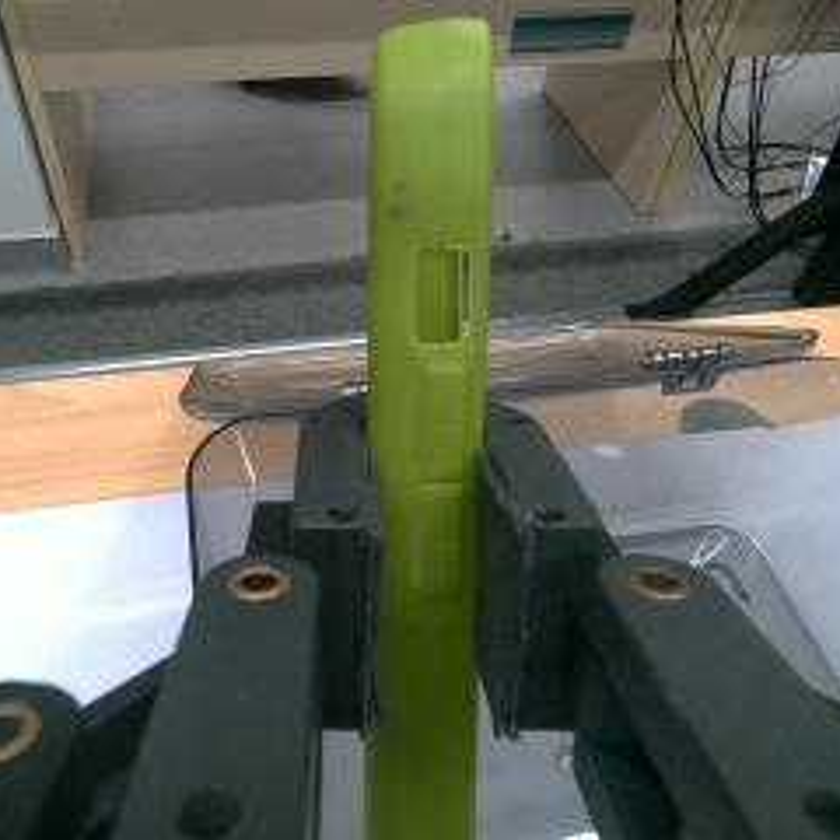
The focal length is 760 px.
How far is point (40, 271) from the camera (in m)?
1.45
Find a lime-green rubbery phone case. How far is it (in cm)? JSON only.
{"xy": [432, 64], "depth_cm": 8.6}
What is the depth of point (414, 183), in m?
0.09
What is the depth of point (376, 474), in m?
0.09
